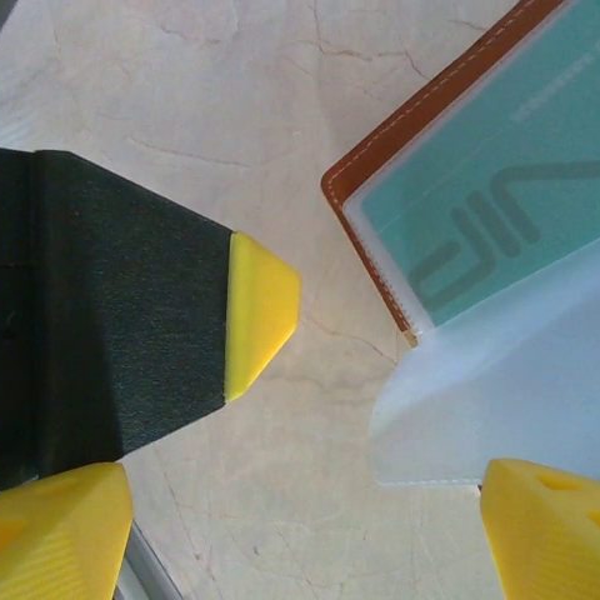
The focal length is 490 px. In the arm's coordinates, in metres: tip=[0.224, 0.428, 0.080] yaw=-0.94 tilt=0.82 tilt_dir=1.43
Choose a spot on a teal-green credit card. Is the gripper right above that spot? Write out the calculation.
Teal-green credit card: at (575, 138)
Going straight down, the gripper lands at: (429, 436)
Gap right in the picture ≈ 0.041 m
Gap up in the picture ≈ 0.074 m
Picture right, in the arm's axes = (cos(yaw), sin(yaw)) = (cos(-0.94), sin(-0.94)) = (0.590, -0.808)
Picture up, in the arm's axes = (-sin(yaw), cos(yaw)) = (0.808, 0.590)
Move = gap right × picture right + gap up × picture up = 0.041 × (0.590, -0.808) + 0.074 × (0.808, 0.590) = (0.084, 0.011) m
Target = tip + move = (0.224, 0.428) + (0.084, 0.011) = (0.308, 0.439) m
Distance to move = √(0.084² + 0.011²) = 0.085 m
Lined up (within 0.02 m)? 0.085 ≥ 0.02, so no
